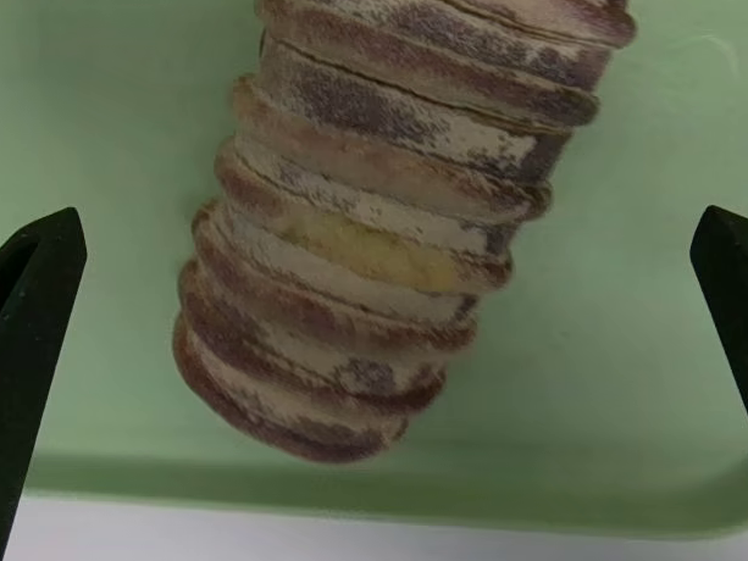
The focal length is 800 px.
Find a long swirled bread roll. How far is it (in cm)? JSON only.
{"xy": [443, 16], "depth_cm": 13.3}
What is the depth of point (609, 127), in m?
0.17
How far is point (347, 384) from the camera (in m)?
0.16
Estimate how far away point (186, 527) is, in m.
0.24
